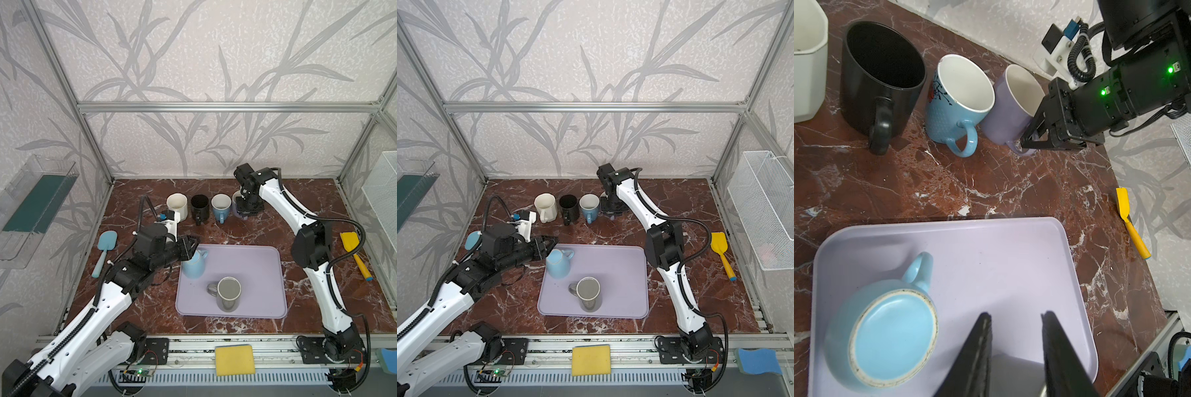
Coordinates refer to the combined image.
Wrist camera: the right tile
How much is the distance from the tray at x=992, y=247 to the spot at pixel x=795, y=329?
22.4 centimeters
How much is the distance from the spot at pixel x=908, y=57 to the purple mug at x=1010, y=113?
14.1 centimeters
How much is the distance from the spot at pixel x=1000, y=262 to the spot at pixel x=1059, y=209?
19.7 centimeters
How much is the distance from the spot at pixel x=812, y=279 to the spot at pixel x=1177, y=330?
81.8 centimeters
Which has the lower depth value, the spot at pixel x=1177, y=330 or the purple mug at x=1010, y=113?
The purple mug at x=1010, y=113
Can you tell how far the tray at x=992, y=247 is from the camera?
35.4 centimeters
